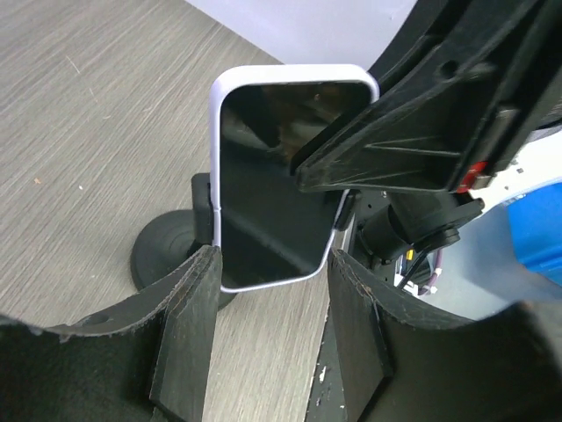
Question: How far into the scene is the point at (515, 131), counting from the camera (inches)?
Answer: 6 inches

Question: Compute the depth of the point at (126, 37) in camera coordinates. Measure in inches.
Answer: 18 inches

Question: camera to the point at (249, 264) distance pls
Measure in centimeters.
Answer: 21 centimeters

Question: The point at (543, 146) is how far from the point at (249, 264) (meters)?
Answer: 0.36 meters

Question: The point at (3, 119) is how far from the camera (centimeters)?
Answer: 33 centimeters

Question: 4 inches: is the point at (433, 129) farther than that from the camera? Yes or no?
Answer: yes

